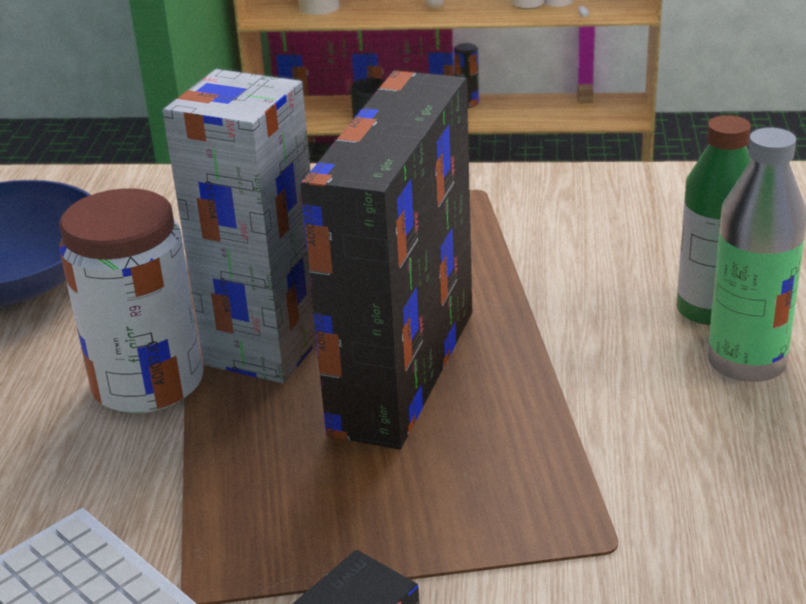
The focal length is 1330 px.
The estimated depth of the point at (315, 259) from the camera is 85.4 centimetres.
The Euclidean distance from the box at (245, 219) to the bottle at (758, 263) measures 35.6 centimetres.
From the viewpoint, the point at (26, 307) is farther than the jar at (131, 299) by approximately 19.3 centimetres.
In camera coordinates, the box at (245, 219) has a depth of 92.1 centimetres.
From the viewpoint of this photo, the bottle at (758, 263) is 91.6 centimetres away.
Straight-line distance, the point at (26, 307) to the jar at (131, 299): 23.1 centimetres.
